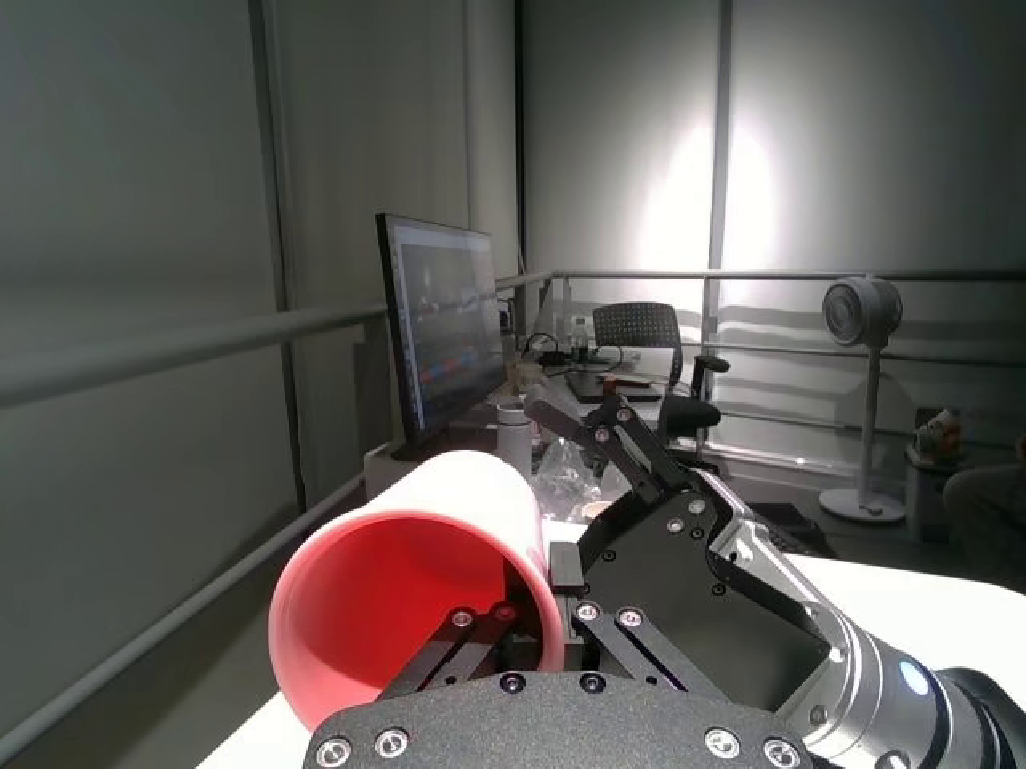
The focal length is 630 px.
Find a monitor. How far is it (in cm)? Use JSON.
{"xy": [441, 330], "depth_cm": 117.2}
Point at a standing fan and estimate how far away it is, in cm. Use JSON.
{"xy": [863, 313], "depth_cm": 239.5}
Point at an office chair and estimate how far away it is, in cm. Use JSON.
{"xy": [640, 338], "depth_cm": 283.6}
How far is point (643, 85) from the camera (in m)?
2.896
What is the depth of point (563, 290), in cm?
320.4
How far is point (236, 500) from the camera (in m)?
1.157
